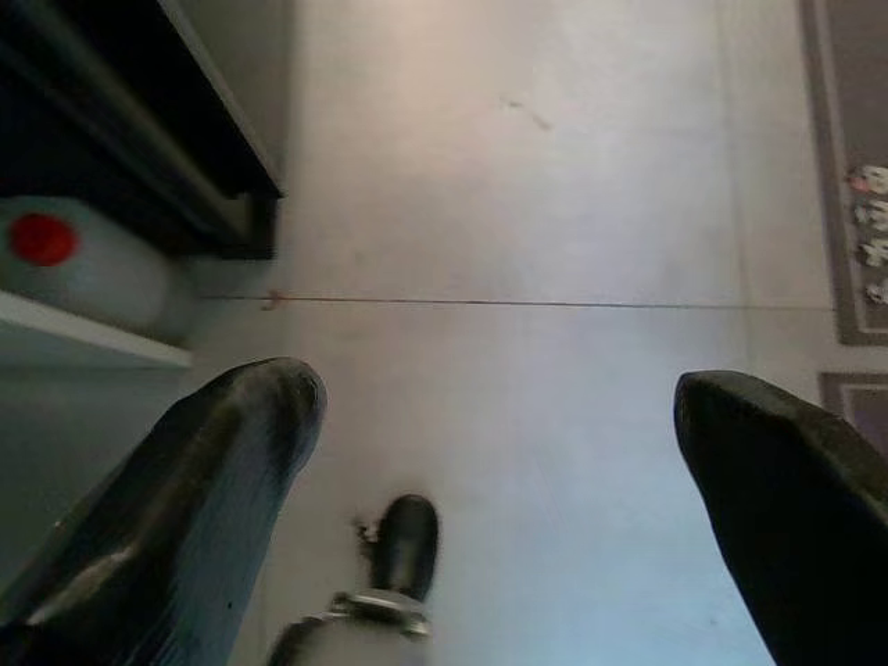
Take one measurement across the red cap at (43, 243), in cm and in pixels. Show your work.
Physical span ≈ 4.2 cm
Opposite edges: (43, 214), (43, 265)
Span in pixels = 265 - 214 = 51 px
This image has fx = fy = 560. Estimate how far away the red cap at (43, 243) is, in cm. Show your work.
Distance from the camera = focal length * physical span / span in pixels = 560 * 4.2 / 51 = 46.1 cm
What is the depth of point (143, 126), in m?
0.399
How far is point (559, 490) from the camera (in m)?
0.628
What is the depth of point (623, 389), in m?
0.647
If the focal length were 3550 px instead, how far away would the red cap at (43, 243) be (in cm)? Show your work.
Distance from the camera = focal length * physical span / span in pixels = 3550 * 4.2 / 51 = 292.4 cm
